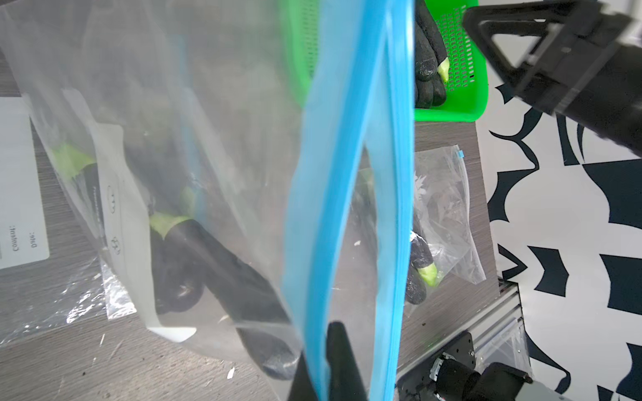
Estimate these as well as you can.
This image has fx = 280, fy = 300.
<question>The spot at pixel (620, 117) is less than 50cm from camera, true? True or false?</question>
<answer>True.</answer>
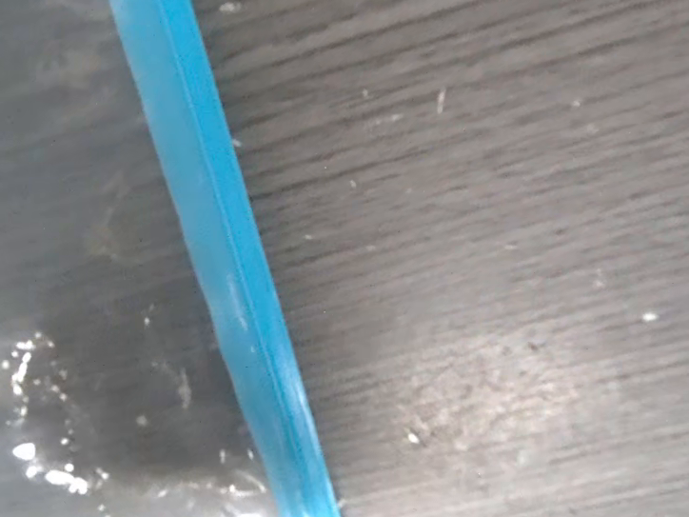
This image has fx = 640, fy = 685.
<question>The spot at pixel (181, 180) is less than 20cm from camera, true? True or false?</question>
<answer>True.</answer>
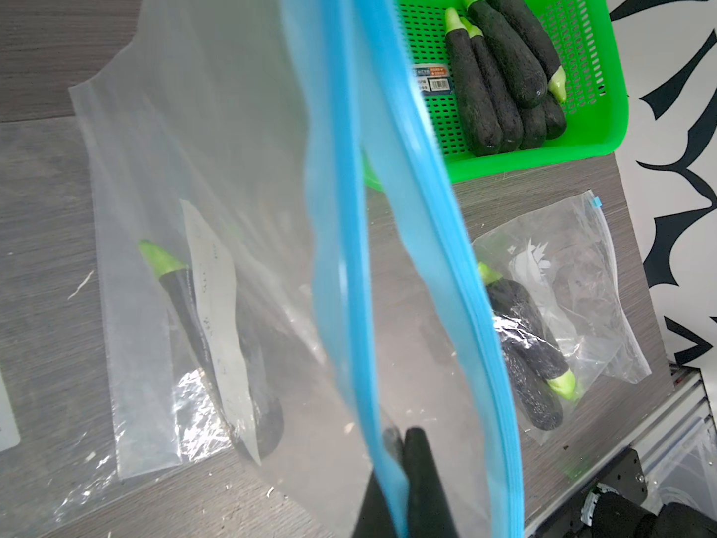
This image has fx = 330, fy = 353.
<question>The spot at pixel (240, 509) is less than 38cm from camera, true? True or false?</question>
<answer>True.</answer>
